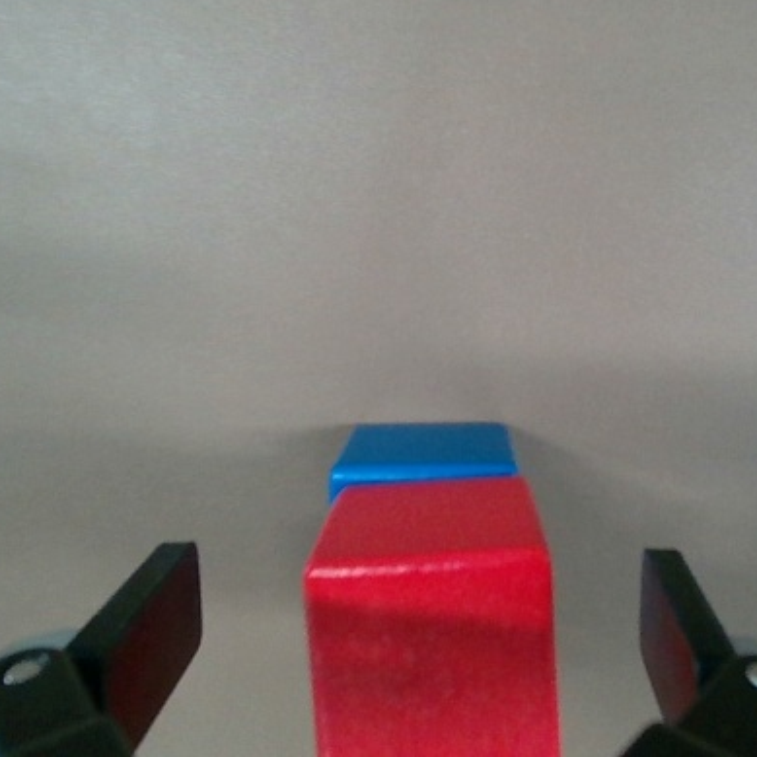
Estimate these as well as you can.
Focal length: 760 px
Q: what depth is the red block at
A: approx. 14.4 cm
